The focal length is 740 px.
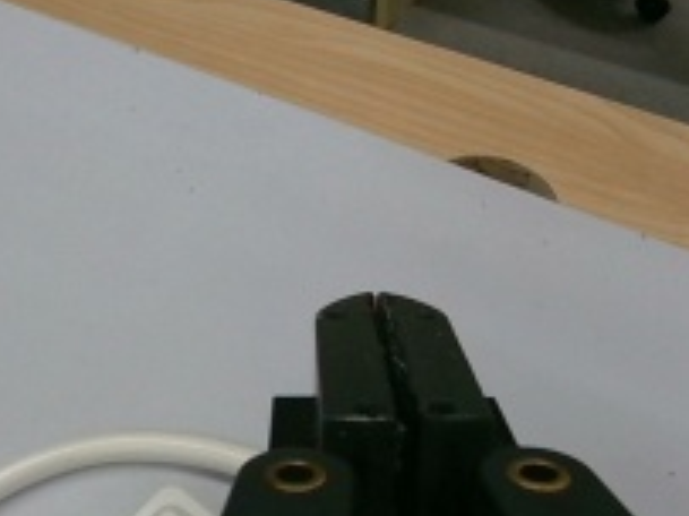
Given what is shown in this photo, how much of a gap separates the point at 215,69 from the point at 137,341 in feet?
0.542

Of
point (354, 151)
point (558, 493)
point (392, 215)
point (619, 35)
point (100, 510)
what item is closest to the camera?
point (558, 493)

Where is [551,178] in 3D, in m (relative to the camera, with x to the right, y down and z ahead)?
(0.079, -0.030, 0.289)

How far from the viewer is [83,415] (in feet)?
0.601

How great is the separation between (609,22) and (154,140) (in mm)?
1560

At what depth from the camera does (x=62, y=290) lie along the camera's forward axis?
21.1cm

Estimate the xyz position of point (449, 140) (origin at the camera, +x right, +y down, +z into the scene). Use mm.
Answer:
(42, -46, 302)

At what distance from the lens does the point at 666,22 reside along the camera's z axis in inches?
63.98

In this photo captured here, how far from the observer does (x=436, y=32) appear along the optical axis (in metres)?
1.556

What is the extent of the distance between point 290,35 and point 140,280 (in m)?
0.177

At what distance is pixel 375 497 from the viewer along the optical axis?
7.6 cm

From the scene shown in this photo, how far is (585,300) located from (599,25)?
5.070 ft

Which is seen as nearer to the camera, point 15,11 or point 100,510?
point 100,510

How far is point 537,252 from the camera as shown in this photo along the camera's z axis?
23.1cm

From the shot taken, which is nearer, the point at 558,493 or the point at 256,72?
the point at 558,493

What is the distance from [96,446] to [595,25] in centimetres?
163.7

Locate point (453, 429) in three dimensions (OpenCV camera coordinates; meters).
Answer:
(0.011, 0.018, 0.075)

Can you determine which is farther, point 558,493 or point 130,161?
point 130,161

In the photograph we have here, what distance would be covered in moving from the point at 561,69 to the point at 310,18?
1226 millimetres

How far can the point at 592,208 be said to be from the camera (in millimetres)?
279

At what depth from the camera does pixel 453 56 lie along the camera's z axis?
1.134 ft

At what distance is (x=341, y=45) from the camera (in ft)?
1.135

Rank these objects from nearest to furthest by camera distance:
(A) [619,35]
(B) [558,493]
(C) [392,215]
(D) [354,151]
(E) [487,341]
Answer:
(B) [558,493] → (E) [487,341] → (C) [392,215] → (D) [354,151] → (A) [619,35]
